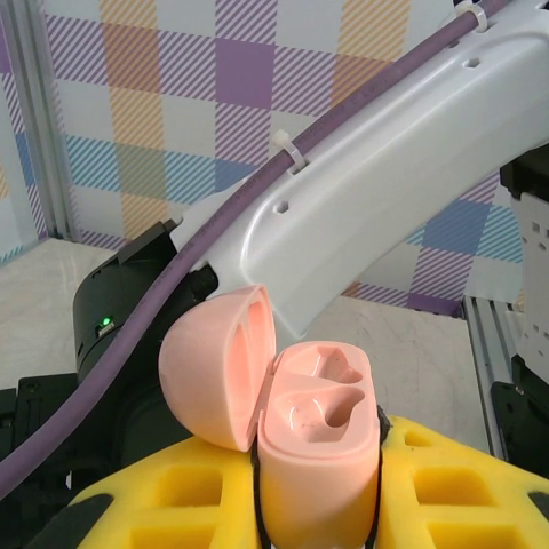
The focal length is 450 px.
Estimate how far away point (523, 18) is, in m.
0.171
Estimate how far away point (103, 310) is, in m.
0.169
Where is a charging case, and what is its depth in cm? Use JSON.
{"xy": [311, 456], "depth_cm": 6.7}
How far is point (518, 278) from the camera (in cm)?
73.0
